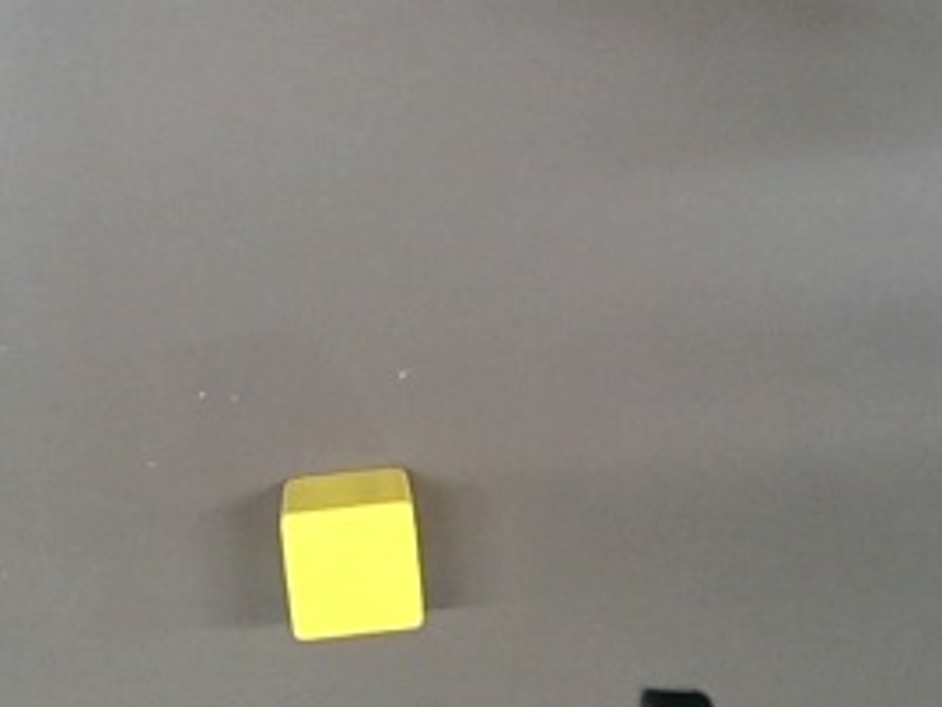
Question: open gripper how much for the yellow block at pixel (344,523)? Round it. Say it as you would aloud.
Answer: five centimetres

